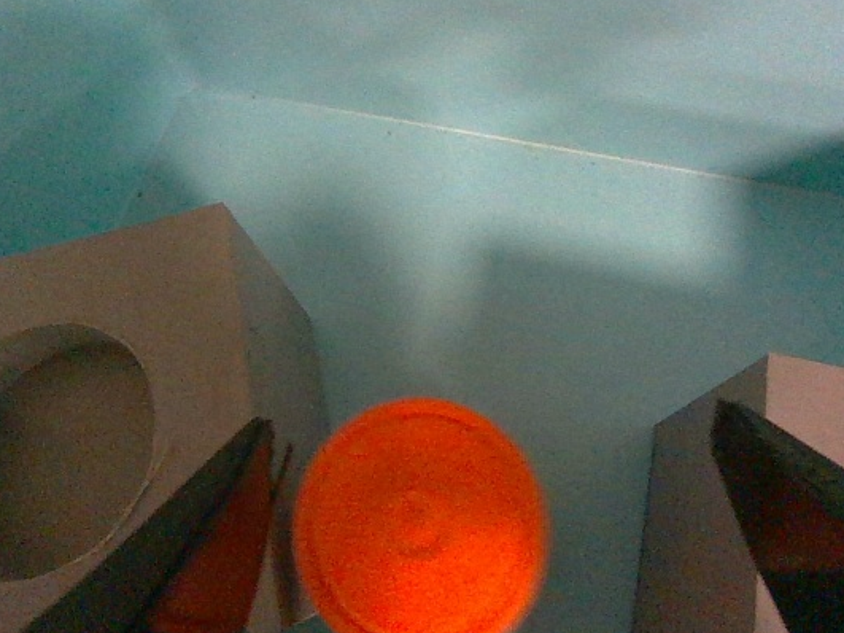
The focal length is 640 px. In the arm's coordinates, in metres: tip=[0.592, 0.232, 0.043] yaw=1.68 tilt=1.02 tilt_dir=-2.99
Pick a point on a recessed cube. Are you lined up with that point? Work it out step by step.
Recessed cube: pixel (67, 403)
Where the gripper would land if lowered straight down: (464, 449)
Error right in the image ≈ -0.086 m
Error up in the image ≈ 0.013 m
Image right, in the arm's axes = (cos(yaw), sin(yaw)) = (cos(1.68), sin(1.68)) = (-0.109, 0.994)
Image up, in the arm's axes = (-sin(yaw), cos(yaw)) = (-0.994, -0.109)
Move = error right × image right + error up × image up = -0.086 × (-0.109, 0.994) + 0.013 × (-0.994, -0.109) = (-0.004, -0.087) m
Target = tip + move = (0.592, 0.232) + (-0.004, -0.087) = (0.588, 0.145) m
Distance to move = √((-0.004)² + (-0.087)²) = 0.087 m
Lined up (within 0.02 m)? 0.087 ≥ 0.02, so no
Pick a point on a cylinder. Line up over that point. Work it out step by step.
Cylinder: pixel (418, 519)
Where the gripper would land if lowered straight down: (464, 449)
Error right in the image ≈ -0.008 m
Error up in the image ≈ -0.012 m
Image right, in the arm's axes = (cos(yaw), sin(yaw)) = (cos(1.68), sin(1.68)) = (-0.109, 0.994)
Image up, in the arm's axes = (-sin(yaw), cos(yaw)) = (-0.994, -0.109)
Move = error right × image right + error up × image up = -0.008 × (-0.109, 0.994) + (-0.012) × (-0.994, -0.109) = (0.013, -0.007) m
Target = tip + move = (0.592, 0.232) + (0.013, -0.007) = (0.605, 0.225) m
Distance to move = √(0.013² + (-0.007)²) = 0.015 m
Already lined up (within 0.02 m)? 0.015 < 0.02, so yes
